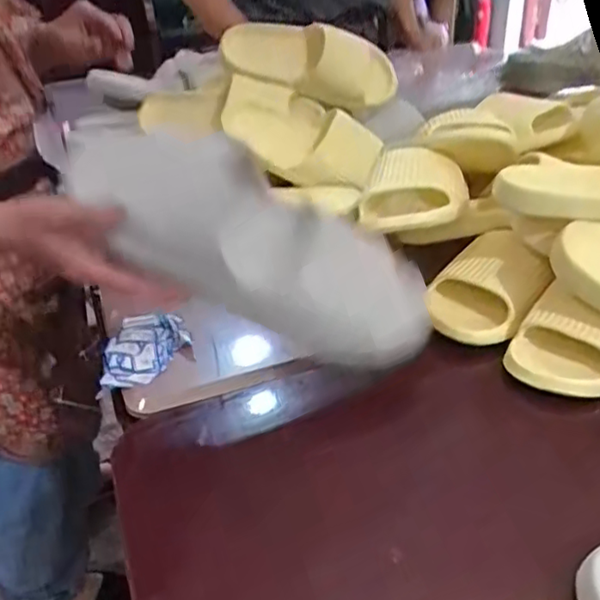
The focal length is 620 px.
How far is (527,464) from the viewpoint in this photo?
0.544 metres

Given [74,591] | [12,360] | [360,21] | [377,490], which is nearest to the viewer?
[377,490]

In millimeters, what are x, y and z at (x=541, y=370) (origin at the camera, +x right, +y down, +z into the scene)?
(204, 59, 527)

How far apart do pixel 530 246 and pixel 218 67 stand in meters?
0.630

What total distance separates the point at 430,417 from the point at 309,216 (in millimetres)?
201

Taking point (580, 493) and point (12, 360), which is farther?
point (12, 360)

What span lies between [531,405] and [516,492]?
79mm

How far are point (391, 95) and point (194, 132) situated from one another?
331mm

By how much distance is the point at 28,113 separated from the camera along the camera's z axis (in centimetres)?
79.5

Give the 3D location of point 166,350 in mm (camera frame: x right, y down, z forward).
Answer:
(-126, 47, 589)

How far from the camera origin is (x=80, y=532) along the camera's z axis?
1009 millimetres

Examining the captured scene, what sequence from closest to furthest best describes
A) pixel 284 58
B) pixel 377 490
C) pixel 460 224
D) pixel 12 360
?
pixel 377 490 < pixel 460 224 < pixel 12 360 < pixel 284 58

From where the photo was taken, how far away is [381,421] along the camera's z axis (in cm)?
53.9

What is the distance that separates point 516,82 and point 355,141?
61.5 cm

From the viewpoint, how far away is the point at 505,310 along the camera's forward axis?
57.5 centimetres

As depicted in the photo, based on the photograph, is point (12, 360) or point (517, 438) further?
point (12, 360)

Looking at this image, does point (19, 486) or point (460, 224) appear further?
point (19, 486)

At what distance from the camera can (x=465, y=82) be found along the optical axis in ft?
4.373

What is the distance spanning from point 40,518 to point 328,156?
2.275 ft

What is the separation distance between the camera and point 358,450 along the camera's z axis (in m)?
0.544

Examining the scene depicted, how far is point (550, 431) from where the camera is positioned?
535 mm

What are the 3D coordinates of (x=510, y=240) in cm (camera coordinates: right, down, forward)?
(20.3, -5.8, 60.4)

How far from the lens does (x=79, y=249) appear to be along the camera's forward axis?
46.4cm
